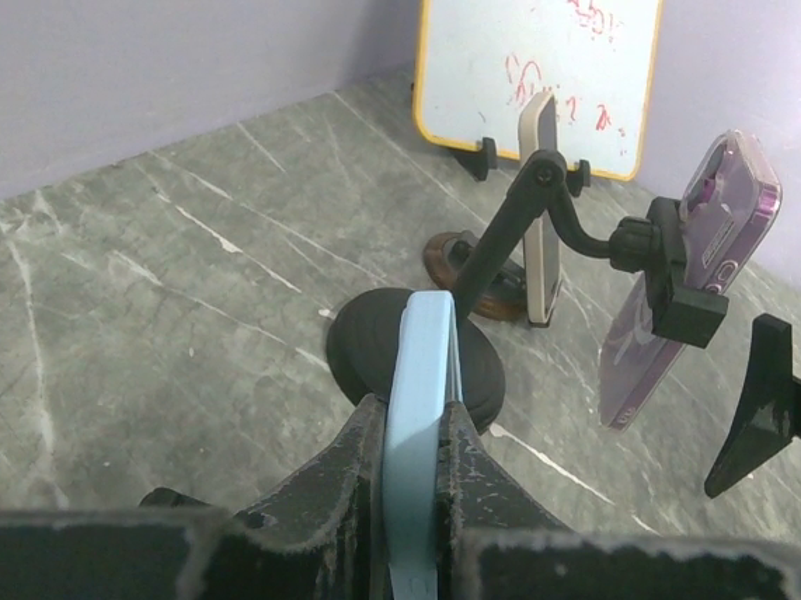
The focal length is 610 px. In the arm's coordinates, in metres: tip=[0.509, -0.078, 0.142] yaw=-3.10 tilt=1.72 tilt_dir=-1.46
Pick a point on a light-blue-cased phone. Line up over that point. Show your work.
Light-blue-cased phone: at (422, 351)
Spot straight below the gripper: (418, 410)
Gap right in the picture ≈ -0.005 m
Gap up in the picture ≈ 0.008 m
Picture right, in the arm's axes = (cos(yaw), sin(yaw)) = (cos(-3.10), sin(-3.10)) = (-0.999, -0.042)
Picture up, in the arm's axes = (-sin(yaw), cos(yaw)) = (0.042, -0.999)
Move = gap right × picture right + gap up × picture up = -0.005 × (-0.999, -0.042) + 0.008 × (0.042, -0.999) = (0.005, -0.008) m
New position = tip + move = (0.509, -0.078) + (0.005, -0.008) = (0.514, -0.086) m
Distance to move = √(0.005² + (-0.008)²) = 0.009 m
Lined up already (within 0.02 m)? 0.009 < 0.02, so yes
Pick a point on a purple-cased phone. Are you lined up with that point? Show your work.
Purple-cased phone: at (731, 198)
Spot straight below the gripper: (418, 410)
Gap right in the picture ≈ 0.115 m
Gap up in the picture ≈ 0.124 m
Picture right, in the arm's axes = (cos(yaw), sin(yaw)) = (cos(-3.10), sin(-3.10)) = (-0.999, -0.042)
Picture up, in the arm's axes = (-sin(yaw), cos(yaw)) = (0.042, -0.999)
Move = gap right × picture right + gap up × picture up = 0.115 × (-0.999, -0.042) + 0.124 × (0.042, -0.999) = (-0.110, -0.129) m
New position = tip + move = (0.509, -0.078) + (-0.110, -0.129) = (0.399, -0.207) m
Distance to move = √((-0.110)² + (-0.129)²) = 0.170 m
Lined up (within 0.02 m)? 0.170 ≥ 0.02, so no
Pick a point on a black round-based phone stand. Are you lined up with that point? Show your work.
Black round-based phone stand: at (498, 241)
Spot straight below the gripper: (418, 410)
Gap right in the picture ≈ 0.050 m
Gap up in the picture ≈ 0.160 m
Picture right, in the arm's axes = (cos(yaw), sin(yaw)) = (cos(-3.10), sin(-3.10)) = (-0.999, -0.042)
Picture up, in the arm's axes = (-sin(yaw), cos(yaw)) = (0.042, -0.999)
Move = gap right × picture right + gap up × picture up = 0.050 × (-0.999, -0.042) + 0.160 × (0.042, -0.999) = (-0.043, -0.162) m
New position = tip + move = (0.509, -0.078) + (-0.043, -0.162) = (0.466, -0.240) m
Distance to move = √((-0.043)² + (-0.162)²) = 0.168 m
Lined up (within 0.02 m)? 0.168 ≥ 0.02, so no
